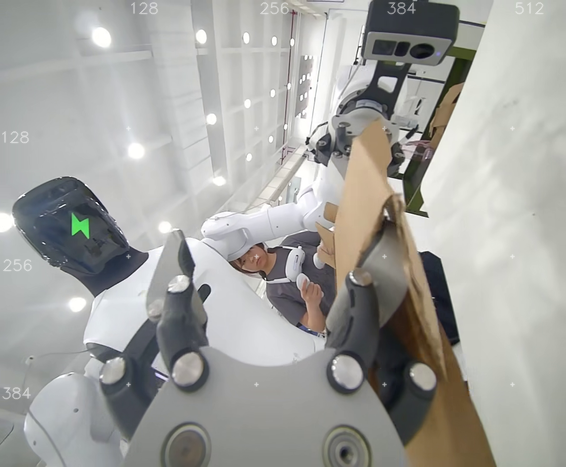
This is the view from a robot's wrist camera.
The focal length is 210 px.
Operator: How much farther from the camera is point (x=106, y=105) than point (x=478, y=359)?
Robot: Roughly 3.29 m.
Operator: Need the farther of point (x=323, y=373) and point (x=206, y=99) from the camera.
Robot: Point (x=206, y=99) sits farther back.
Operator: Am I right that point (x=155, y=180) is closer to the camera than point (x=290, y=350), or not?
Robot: No.
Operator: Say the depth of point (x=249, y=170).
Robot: 6.84 m from the camera.
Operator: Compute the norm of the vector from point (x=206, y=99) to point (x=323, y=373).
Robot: I'd say 6.05 m.
